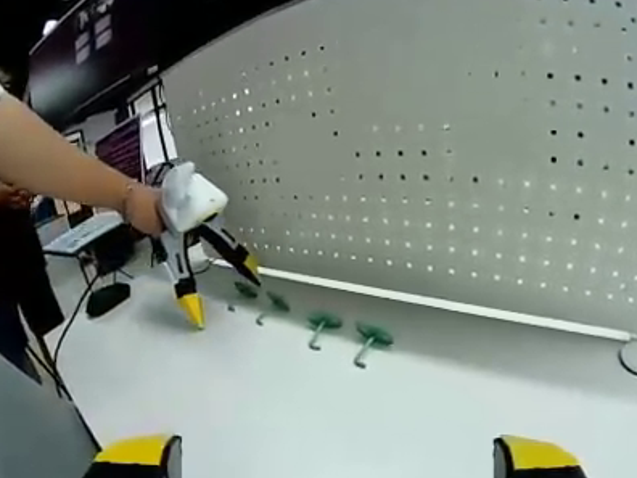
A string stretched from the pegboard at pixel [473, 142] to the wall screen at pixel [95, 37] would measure 90 centimetres.
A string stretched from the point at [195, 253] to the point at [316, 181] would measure 41 centimetres.
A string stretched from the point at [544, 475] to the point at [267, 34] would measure 47 centimetres.
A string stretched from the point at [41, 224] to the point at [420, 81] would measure 485 centimetres.
